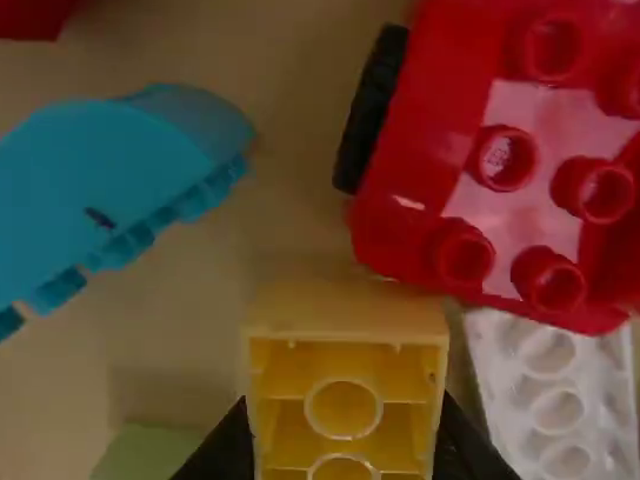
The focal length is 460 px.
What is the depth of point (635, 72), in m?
0.064
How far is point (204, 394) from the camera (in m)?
0.118
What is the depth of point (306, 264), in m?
0.103
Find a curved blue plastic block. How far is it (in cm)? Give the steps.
Position in the image: (74, 204)
Edges: (30, 116), (123, 266)
Span in the image = √((123 - 30)² + (266 - 116)²) = 176 px
Real span ≈ 2.6 cm
Depth = focal length · real span / span in the image = 460 · 2.6 / 176 = 6.8 cm
